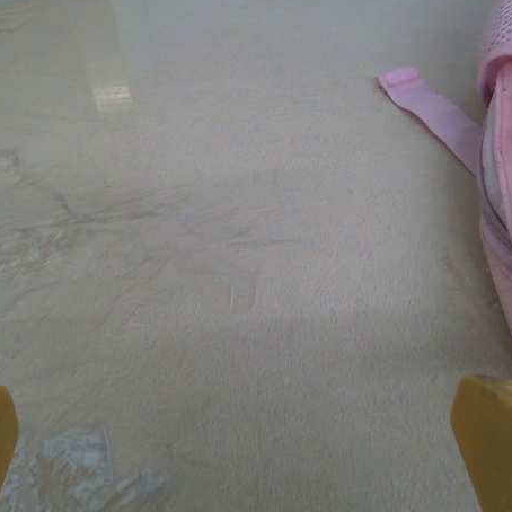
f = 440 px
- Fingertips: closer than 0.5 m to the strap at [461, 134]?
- Yes.
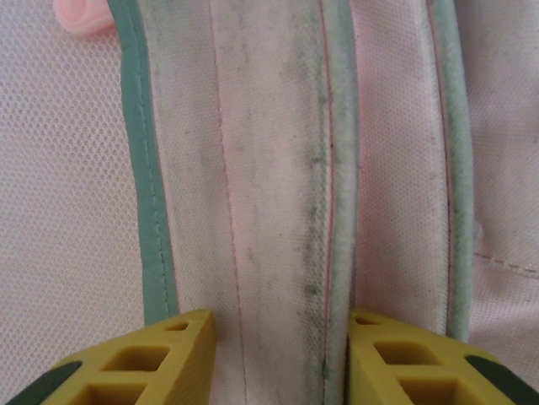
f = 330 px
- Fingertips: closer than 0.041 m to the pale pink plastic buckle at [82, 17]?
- No.
